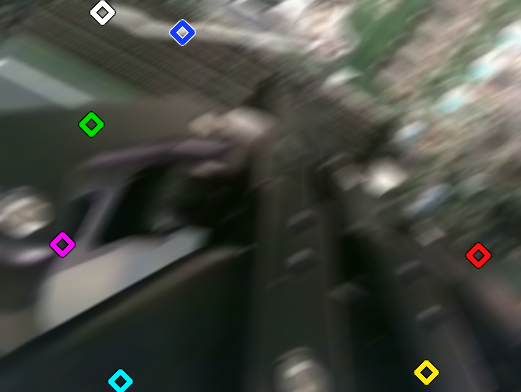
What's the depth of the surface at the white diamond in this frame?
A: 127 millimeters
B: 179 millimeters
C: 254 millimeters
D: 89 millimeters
B
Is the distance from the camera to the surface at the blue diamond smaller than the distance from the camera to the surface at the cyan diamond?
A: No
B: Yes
A
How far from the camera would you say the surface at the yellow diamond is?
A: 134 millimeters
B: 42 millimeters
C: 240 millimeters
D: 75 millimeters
D
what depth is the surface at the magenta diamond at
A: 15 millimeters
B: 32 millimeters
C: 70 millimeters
C
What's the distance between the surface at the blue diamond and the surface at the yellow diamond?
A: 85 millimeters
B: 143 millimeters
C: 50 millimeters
B
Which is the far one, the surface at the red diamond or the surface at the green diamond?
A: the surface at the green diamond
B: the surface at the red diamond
B
